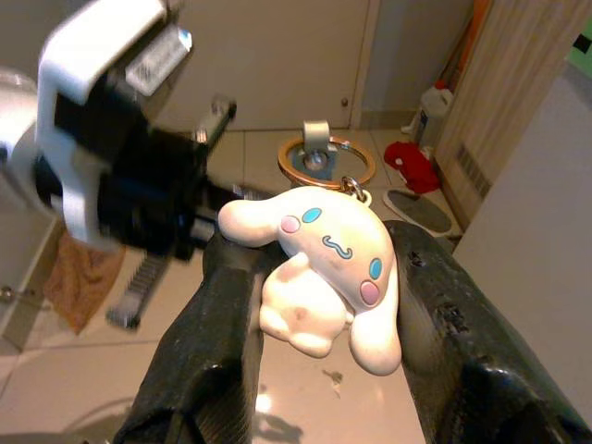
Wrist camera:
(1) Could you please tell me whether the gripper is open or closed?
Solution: The gripper is closed around a white character figure.
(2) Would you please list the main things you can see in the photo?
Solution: White character keychain, black gripper fingers, black-and-white robot part, red cloth, grey slipper-like item, white jug, brown cloth, door, tiled floor
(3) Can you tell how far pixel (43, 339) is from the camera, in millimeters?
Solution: Estimated at 948 mm.
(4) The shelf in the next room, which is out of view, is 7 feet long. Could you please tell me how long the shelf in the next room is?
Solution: 7 feet
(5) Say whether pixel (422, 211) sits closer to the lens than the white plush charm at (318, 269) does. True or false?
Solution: False
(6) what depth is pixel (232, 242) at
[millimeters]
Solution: Around 90 mm.
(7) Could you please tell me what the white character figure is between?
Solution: The two black gripper fingers
